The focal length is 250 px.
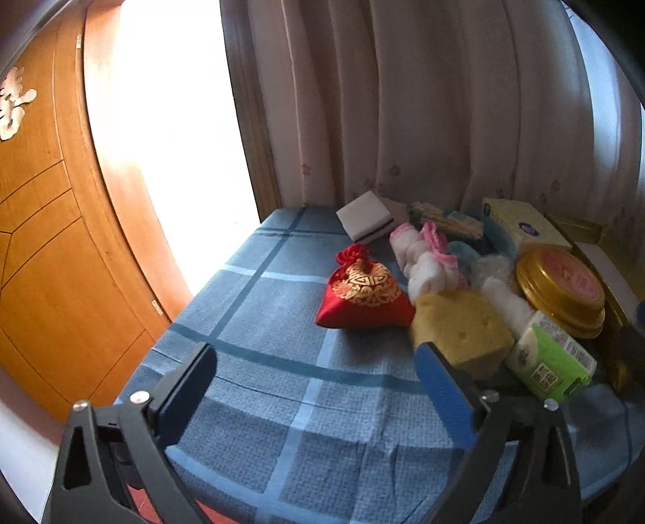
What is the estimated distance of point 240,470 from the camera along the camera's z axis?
112mm

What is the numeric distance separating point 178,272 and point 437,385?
1356 millimetres

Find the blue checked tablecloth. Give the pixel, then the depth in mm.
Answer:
[282, 395], 159 mm

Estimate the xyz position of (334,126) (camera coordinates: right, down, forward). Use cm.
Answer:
(2.8, -22.1, 31.9)

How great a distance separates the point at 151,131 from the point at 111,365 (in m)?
1.003

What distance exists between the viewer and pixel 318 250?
30.9cm

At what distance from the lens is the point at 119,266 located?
2.706 ft

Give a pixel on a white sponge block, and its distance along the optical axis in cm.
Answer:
(365,216), 29.0 cm

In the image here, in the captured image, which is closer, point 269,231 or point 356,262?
point 356,262

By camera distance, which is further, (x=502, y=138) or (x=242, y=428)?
(x=502, y=138)

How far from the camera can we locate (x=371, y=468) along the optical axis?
0.109 m

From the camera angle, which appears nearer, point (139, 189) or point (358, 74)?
point (358, 74)

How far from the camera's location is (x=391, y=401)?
0.144 meters

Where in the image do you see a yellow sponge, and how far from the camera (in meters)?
(460,327), 0.137 meters

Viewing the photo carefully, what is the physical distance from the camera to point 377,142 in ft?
1.023

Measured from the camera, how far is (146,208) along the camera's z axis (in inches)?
36.57

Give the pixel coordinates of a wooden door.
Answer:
(48,242)

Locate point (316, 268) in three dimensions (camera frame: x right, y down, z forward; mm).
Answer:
(1, -7, 279)

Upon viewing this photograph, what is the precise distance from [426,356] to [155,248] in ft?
4.100

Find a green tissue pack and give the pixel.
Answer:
(550, 363)

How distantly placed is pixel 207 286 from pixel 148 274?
987 mm

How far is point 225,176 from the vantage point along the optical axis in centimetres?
62.8
